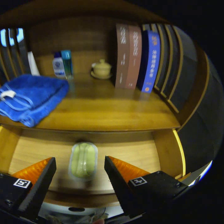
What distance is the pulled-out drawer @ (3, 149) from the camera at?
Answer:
From the lens, the pulled-out drawer @ (3, 149) is about 14.1 cm away.
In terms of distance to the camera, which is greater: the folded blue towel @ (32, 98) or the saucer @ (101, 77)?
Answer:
Looking at the folded blue towel @ (32, 98) and the saucer @ (101, 77), the one further back is the saucer.
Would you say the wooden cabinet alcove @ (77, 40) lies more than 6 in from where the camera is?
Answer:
yes
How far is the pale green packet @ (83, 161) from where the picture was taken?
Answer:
Seen from the camera, the pale green packet @ (83, 161) lies at a depth of 22.5 cm.
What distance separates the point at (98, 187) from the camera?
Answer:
In camera coordinates, the point at (98, 187) has a depth of 19.1 cm.
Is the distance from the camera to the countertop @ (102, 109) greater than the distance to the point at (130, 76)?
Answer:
no
